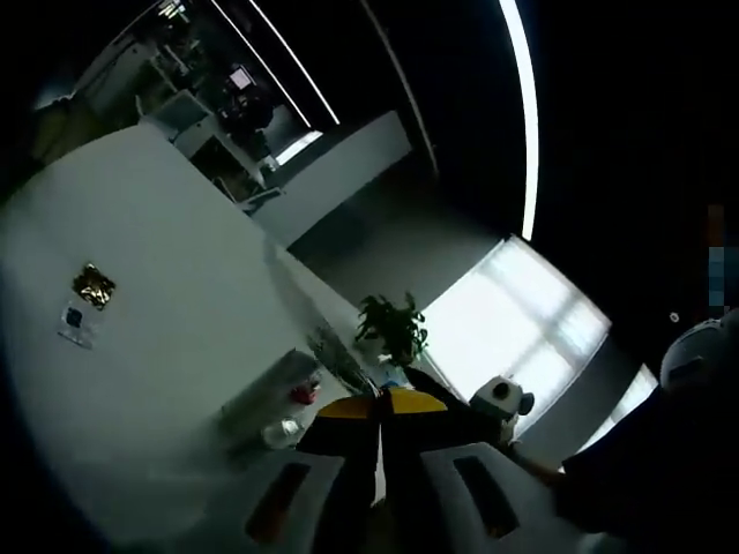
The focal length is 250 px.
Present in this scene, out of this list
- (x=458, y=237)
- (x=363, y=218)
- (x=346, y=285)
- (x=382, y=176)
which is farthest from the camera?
(x=382, y=176)

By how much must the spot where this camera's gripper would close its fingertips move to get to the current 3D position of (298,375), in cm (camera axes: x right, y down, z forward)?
(-8.0, 5.7, 11.6)

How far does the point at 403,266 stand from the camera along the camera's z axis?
10.245 feet

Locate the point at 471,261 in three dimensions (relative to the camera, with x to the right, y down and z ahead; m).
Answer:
(1.182, -0.187, 2.798)

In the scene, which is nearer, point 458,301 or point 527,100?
point 527,100

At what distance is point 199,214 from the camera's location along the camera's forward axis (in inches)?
22.75

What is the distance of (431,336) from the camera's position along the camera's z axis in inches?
102.37

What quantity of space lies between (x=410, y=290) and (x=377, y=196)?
1.857 meters

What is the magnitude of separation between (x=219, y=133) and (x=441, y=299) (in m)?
3.066

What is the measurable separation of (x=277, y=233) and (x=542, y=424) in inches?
150.06

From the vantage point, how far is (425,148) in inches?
118.60

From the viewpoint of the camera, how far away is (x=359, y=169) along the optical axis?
10.111 feet

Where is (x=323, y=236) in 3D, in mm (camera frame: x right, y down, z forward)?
(-832, -675, 3946)

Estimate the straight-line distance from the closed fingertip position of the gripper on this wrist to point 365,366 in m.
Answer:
0.931

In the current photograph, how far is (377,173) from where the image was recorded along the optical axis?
128.17 inches

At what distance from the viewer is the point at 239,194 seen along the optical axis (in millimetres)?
2624

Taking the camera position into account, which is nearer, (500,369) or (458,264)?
(500,369)

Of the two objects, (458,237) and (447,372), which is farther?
(458,237)

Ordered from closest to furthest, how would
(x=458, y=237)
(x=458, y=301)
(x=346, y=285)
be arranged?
(x=458, y=301), (x=458, y=237), (x=346, y=285)

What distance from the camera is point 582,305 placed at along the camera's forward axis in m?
1.972

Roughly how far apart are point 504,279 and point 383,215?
2018 millimetres

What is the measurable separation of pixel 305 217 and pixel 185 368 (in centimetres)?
310.6

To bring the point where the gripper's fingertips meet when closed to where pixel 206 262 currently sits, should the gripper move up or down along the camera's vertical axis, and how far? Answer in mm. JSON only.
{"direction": "up", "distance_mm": 84}

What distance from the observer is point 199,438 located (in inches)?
7.46

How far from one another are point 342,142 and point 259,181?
1199 mm

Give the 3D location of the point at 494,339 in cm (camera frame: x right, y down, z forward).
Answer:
(126.7, 66.3, 228.6)

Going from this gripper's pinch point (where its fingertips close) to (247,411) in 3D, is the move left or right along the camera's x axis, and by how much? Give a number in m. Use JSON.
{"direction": "left", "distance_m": 0.150}
